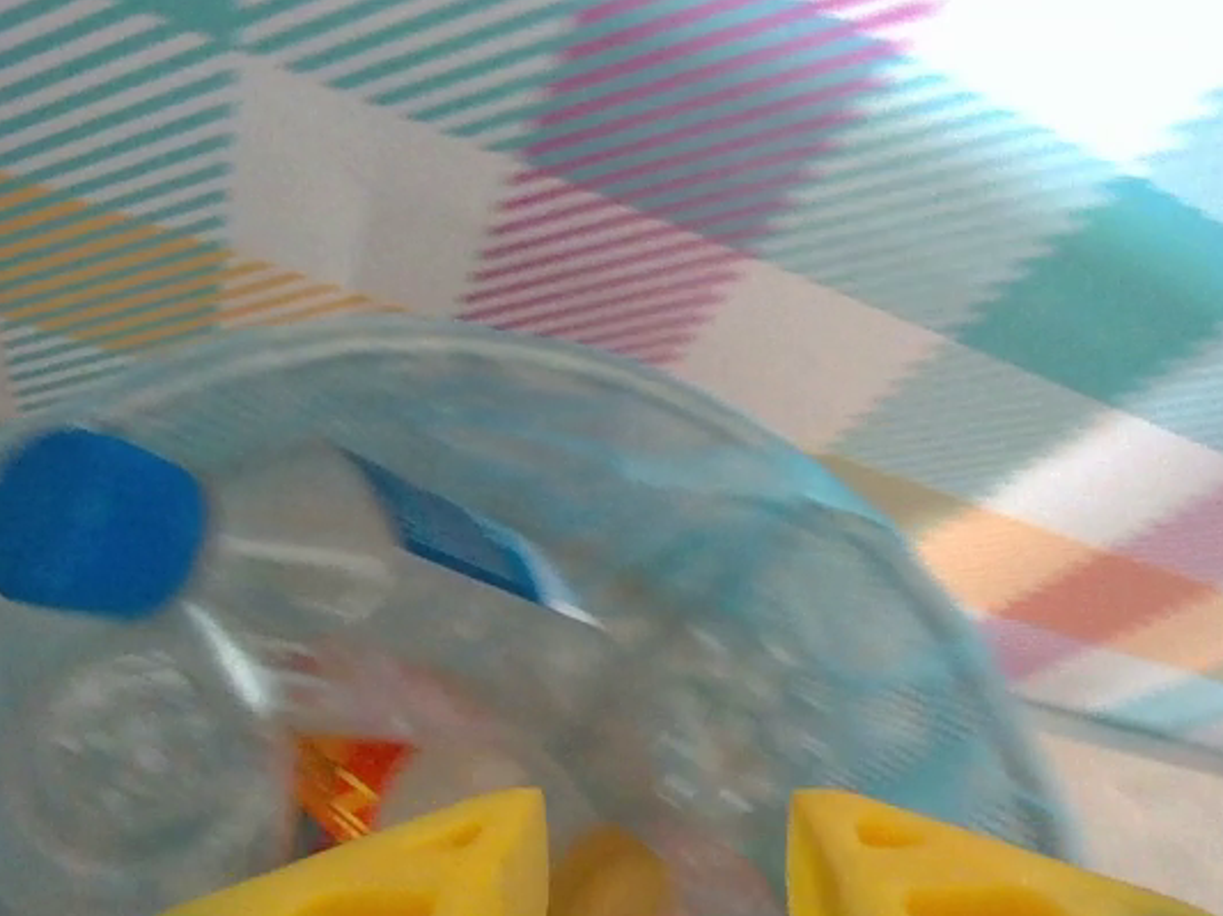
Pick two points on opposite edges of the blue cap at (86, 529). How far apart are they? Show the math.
Real size ≈ 3.0 cm
Edges: (73, 612), (103, 435)
Size in the image = √((103 - 73)² + (612 - 435)²) = 180 px
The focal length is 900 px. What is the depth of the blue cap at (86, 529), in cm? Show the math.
Distance = focal length × real size / size in the image = 900 × 3.0 / 180 = 15.0 cm
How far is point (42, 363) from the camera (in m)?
0.398
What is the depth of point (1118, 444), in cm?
39.9
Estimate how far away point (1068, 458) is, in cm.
41.0
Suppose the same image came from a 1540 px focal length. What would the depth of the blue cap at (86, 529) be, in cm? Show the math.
Distance = focal length × real size / size in the image = 1540 × 3.0 / 180 = 25.7 cm
